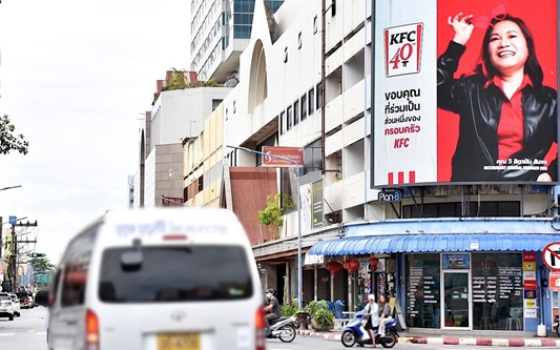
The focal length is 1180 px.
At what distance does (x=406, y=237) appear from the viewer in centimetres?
4627

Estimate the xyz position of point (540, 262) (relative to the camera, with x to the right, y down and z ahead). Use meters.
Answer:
(9.95, 3.33, 45.09)

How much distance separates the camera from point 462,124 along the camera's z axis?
151 ft

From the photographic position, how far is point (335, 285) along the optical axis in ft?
203

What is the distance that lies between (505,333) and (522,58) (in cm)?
1060

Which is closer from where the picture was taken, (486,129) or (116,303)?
(116,303)

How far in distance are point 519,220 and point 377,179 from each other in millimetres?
6346

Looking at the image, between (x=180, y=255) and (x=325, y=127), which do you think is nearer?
(x=180, y=255)

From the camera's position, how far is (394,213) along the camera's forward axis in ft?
167

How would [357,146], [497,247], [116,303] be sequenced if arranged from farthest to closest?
[357,146] > [497,247] > [116,303]

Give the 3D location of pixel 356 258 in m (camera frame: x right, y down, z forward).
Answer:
(3.36, 3.64, 51.67)

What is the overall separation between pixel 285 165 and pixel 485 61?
15.8m

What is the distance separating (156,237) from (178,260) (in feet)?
1.08

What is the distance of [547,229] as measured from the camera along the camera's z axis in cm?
4524

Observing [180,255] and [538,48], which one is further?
[538,48]

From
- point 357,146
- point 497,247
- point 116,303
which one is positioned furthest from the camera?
point 357,146

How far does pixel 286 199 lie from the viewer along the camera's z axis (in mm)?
76652

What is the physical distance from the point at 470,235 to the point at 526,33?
8219mm

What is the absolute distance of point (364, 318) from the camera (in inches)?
1371

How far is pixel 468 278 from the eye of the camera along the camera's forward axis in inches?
1804

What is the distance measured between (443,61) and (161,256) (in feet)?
117

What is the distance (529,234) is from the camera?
147 feet

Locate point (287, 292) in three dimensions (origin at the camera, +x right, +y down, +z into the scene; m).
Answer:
(0.45, 7.20, 72.14)
